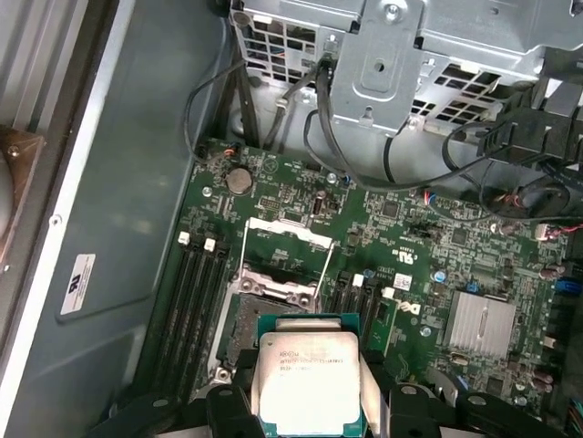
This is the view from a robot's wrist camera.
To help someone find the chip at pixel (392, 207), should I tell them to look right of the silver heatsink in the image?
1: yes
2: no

2

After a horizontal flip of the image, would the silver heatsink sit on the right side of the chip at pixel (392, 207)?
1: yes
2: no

2

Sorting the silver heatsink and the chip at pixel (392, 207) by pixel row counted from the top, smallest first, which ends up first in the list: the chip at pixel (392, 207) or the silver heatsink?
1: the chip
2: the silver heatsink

1

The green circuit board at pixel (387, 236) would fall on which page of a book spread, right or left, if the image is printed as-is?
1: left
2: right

2

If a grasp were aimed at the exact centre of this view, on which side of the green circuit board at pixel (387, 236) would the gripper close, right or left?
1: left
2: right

1

